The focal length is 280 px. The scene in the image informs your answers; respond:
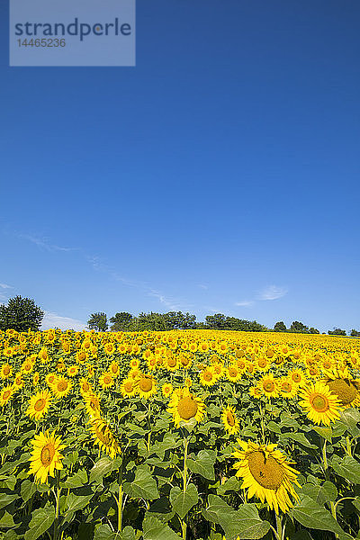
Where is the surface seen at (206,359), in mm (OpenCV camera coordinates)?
(960, 3236, 9984)

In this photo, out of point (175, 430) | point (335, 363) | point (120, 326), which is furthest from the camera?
point (120, 326)

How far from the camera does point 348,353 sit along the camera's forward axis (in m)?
12.9

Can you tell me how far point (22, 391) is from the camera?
295 inches

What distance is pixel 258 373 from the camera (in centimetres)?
839

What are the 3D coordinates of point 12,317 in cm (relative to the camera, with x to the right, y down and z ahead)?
(-2584, 727, 4253)

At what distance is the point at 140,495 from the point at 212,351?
9.01 m

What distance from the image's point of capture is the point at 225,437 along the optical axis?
4.81 metres

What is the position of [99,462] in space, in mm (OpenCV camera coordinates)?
(-704, 1679, 2414)

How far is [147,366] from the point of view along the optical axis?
28.9 feet

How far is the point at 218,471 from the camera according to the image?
495cm

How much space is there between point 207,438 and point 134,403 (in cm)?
175

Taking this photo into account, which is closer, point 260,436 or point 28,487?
point 28,487

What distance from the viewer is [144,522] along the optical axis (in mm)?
2400

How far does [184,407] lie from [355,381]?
2.05 m

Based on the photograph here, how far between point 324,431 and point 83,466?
3.88m

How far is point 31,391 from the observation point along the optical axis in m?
7.75

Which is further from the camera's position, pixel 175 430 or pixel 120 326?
pixel 120 326

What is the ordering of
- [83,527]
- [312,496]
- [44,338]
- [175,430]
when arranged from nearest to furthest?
[312,496]
[83,527]
[175,430]
[44,338]

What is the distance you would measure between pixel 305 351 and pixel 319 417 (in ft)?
29.7

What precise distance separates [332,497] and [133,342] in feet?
32.6

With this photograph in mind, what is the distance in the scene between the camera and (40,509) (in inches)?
104

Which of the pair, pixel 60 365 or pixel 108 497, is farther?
pixel 60 365
